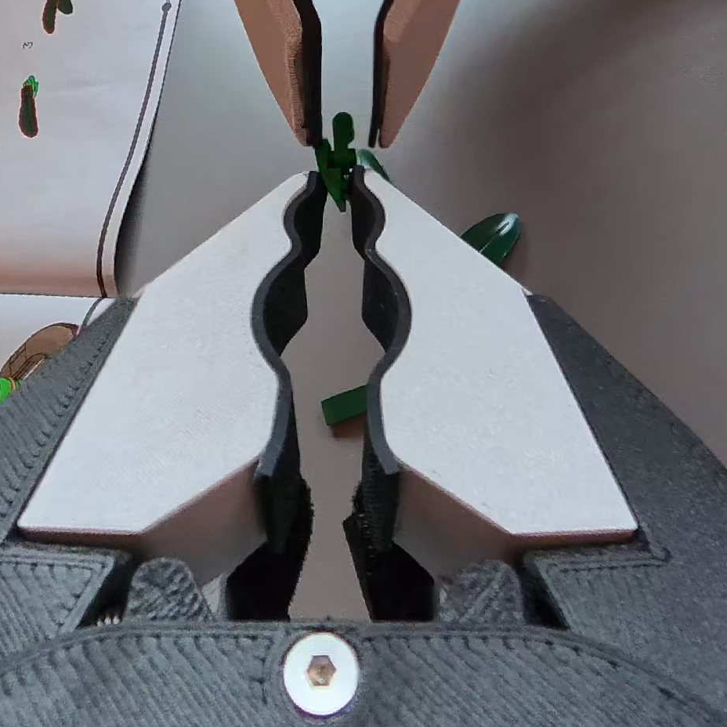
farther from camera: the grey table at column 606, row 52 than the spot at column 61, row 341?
Nope.
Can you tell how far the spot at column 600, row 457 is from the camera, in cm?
7.6cm.
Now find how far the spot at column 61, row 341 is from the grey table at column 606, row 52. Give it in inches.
8.7in.
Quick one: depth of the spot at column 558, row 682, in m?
0.056m.
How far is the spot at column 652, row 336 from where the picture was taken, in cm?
18.9cm.
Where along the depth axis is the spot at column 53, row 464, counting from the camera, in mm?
74mm.
